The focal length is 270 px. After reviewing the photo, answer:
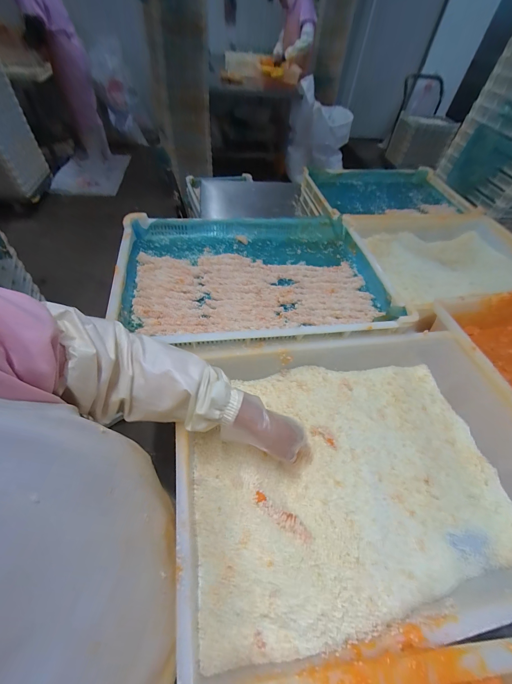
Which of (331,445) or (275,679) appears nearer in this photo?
(275,679)

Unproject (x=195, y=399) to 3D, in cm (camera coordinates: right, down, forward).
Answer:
(-7.9, 7.6, 35.6)

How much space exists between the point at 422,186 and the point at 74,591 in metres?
1.666

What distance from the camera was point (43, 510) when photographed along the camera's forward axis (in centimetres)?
17.9

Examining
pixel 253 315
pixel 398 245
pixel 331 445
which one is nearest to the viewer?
pixel 331 445

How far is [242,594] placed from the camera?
13.54 inches

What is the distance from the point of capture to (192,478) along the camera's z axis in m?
0.429

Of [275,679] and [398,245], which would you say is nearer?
[275,679]

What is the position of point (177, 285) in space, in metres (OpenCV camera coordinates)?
(-0.170, -0.122, 0.587)

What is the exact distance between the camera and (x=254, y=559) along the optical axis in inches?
14.57

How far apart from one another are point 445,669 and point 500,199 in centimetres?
201.1

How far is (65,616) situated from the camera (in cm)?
16.4

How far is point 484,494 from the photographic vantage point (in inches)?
19.88

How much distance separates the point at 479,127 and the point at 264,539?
234.2cm

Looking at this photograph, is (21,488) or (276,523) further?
(276,523)

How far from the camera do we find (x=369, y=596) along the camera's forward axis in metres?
0.342

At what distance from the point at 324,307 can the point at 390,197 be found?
0.878m

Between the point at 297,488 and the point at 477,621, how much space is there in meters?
0.249

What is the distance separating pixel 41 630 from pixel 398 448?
1.750ft

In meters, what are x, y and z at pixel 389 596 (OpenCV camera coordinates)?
(0.173, 0.328, 0.352)

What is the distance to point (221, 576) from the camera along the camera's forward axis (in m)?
0.360

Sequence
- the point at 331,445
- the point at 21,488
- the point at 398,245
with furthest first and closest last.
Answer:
the point at 398,245 > the point at 331,445 > the point at 21,488

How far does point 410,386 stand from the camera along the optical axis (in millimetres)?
612
